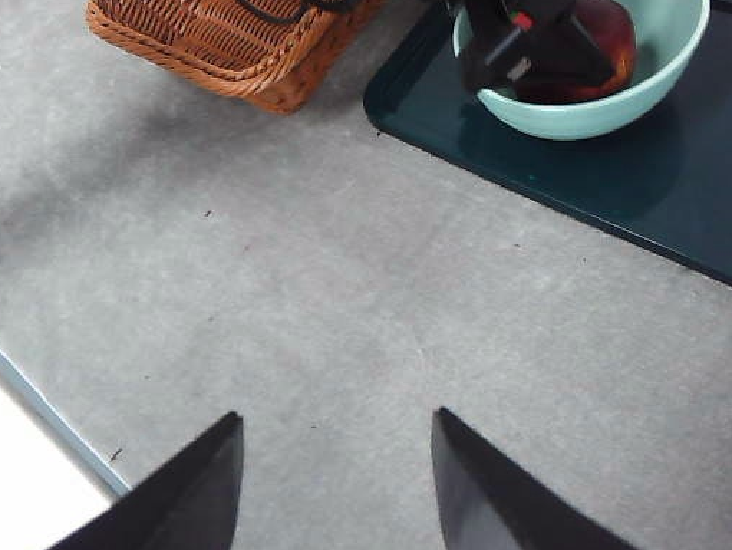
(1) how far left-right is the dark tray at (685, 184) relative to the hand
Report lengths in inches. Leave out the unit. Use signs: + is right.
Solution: 6.9
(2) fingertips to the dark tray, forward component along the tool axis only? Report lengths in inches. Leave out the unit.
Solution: 8.5
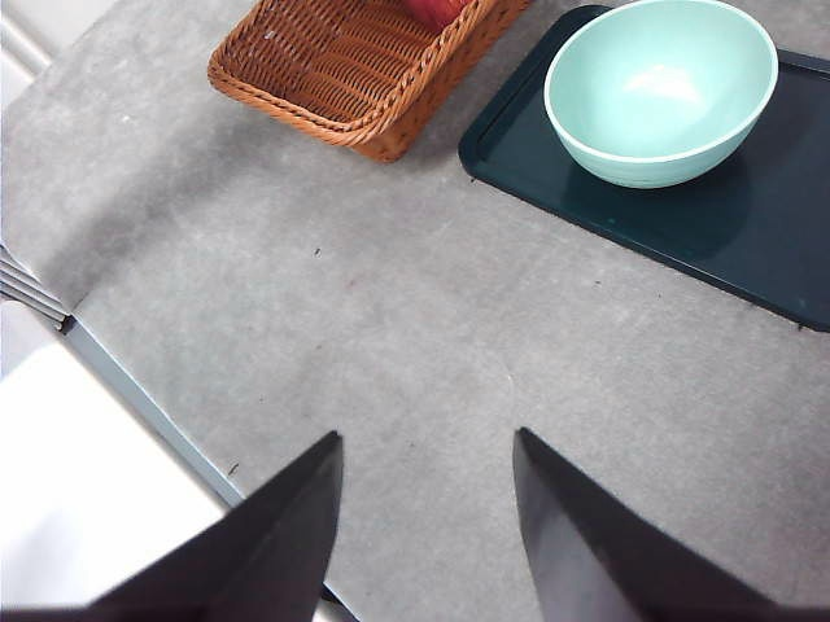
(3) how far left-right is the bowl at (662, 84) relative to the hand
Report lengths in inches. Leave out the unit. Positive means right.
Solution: 5.9
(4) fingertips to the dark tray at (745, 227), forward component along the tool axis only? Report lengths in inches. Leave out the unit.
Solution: 8.6
